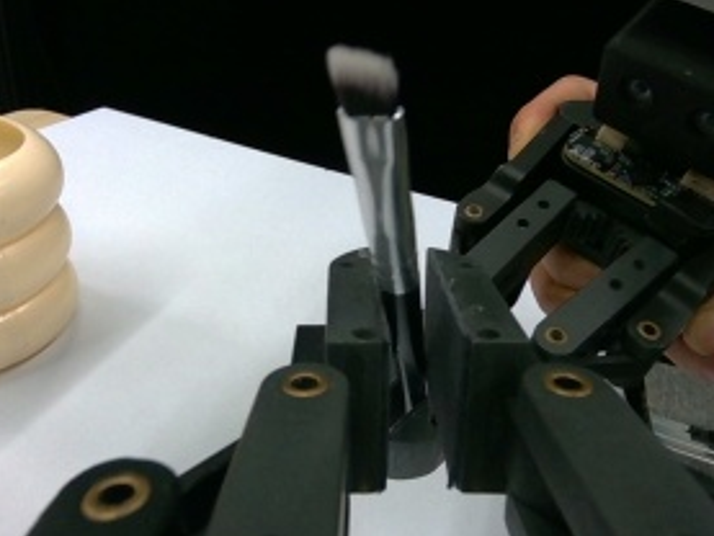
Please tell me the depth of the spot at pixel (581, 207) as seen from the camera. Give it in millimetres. Approx. 168mm
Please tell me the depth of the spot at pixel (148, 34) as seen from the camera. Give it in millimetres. Approx. 1071mm
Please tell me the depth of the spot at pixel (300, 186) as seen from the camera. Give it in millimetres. Approx. 471mm
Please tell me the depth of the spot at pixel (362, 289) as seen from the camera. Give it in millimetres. Approx. 92mm
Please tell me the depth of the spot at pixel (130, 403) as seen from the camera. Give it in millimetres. Approx. 258mm
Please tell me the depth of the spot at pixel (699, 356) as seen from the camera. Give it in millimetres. Approx. 159mm
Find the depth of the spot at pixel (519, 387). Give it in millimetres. Approx. 71mm
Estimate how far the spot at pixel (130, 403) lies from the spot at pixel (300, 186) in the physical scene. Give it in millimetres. Approx. 256mm
